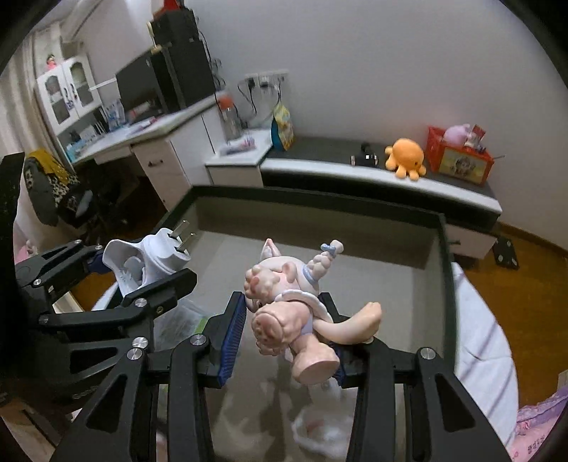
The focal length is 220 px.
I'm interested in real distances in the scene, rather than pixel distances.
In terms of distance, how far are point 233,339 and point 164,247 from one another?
0.283 ft

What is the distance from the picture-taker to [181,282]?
127 millimetres

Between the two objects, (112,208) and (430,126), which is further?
(112,208)

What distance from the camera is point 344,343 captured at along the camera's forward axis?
0.072 m

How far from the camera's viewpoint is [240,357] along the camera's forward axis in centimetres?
16.2

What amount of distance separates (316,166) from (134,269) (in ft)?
2.843

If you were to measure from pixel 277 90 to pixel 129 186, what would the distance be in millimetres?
1774

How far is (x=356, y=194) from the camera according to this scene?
867 millimetres

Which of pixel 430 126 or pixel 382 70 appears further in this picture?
pixel 430 126

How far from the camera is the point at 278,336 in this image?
0.233 ft

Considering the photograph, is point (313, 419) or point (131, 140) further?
point (131, 140)

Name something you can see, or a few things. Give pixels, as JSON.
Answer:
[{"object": "red container", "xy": [460, 160]}]

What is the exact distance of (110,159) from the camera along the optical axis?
95.0 cm

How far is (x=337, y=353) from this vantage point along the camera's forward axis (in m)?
0.072

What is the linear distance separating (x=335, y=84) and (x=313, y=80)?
0.110m

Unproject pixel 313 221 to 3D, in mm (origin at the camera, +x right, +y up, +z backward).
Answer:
(35, 22, -219)

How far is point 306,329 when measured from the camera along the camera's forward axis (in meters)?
0.080

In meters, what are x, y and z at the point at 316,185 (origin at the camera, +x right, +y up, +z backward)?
(0.159, 0.249, -0.910)
